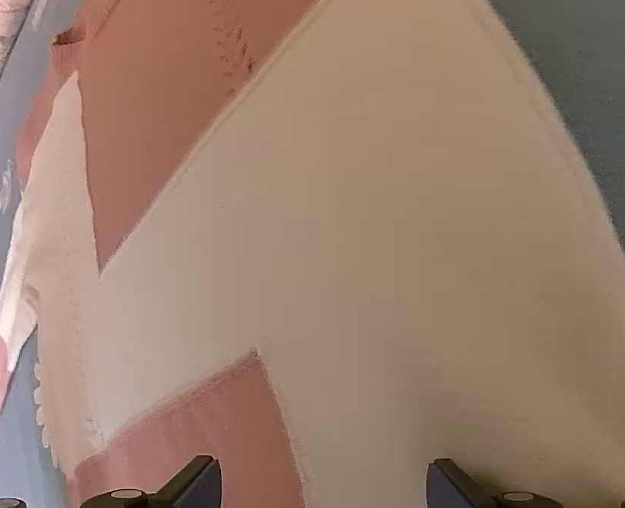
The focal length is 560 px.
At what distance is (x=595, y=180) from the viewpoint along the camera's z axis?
0.435 feet

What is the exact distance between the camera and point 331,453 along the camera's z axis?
0.622 feet

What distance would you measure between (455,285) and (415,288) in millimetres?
15

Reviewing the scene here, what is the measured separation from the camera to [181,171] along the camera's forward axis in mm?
288

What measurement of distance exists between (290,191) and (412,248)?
65 millimetres

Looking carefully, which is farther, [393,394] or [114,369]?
[114,369]

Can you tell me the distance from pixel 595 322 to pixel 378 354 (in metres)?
0.073

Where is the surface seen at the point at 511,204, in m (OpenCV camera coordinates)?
(0.055, -0.015, 0.149)

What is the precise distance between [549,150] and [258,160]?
0.424ft

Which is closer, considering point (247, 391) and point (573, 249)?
point (573, 249)

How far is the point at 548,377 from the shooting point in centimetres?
13.5

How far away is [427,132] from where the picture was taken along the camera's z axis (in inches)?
6.83

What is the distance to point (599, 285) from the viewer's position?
0.128 m

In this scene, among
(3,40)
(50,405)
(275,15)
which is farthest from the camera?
(3,40)

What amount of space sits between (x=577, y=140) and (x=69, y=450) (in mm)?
421

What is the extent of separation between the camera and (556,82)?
14.3 centimetres

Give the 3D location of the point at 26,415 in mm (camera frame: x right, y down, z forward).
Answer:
(-312, 163, 534)

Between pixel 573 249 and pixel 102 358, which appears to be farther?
pixel 102 358

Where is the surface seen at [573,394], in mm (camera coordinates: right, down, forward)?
(67, 34, 129)

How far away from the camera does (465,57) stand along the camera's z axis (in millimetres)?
165

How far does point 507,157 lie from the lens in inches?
5.96

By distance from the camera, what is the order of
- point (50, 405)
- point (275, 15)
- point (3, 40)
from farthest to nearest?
point (3, 40) → point (50, 405) → point (275, 15)

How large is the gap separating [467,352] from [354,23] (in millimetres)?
130
